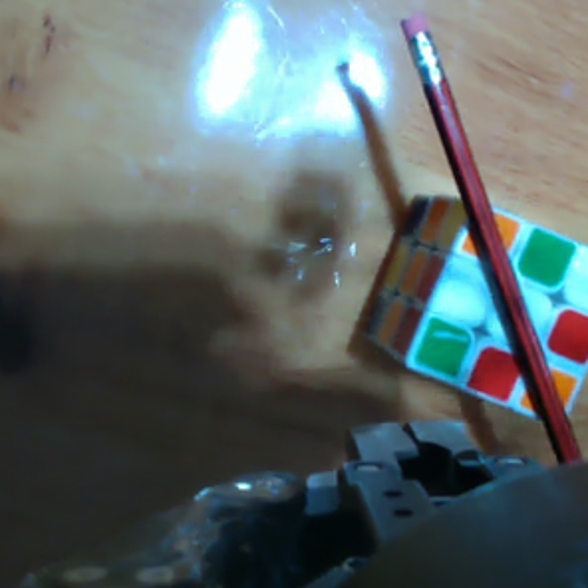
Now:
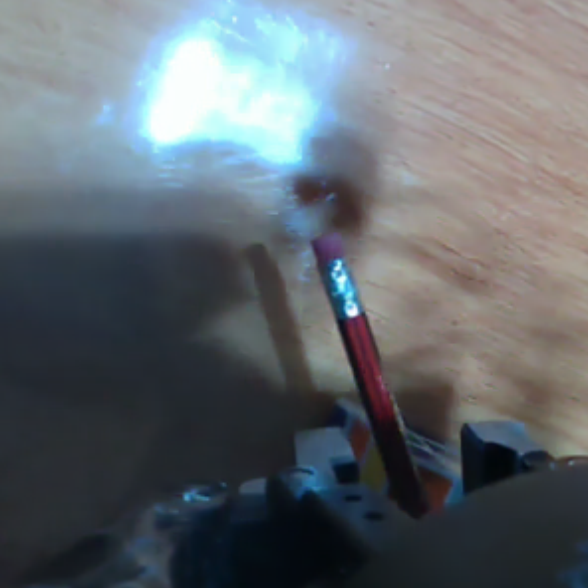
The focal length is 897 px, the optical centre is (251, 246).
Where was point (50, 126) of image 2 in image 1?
out of view
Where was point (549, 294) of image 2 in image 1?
out of view
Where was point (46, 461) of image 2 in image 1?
[178, 251]
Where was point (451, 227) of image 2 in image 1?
[512, 46]
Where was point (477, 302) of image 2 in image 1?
[536, 112]
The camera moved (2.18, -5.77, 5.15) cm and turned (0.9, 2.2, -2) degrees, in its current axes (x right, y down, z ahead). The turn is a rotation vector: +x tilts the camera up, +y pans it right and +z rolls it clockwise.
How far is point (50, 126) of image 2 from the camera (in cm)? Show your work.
In image 1: out of view, so can't triangulate
Depth by eye ≈ 25.6 cm
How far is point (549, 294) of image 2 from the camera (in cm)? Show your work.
In image 1: out of view, so can't triangulate
Depth by eye ≈ 28.3 cm
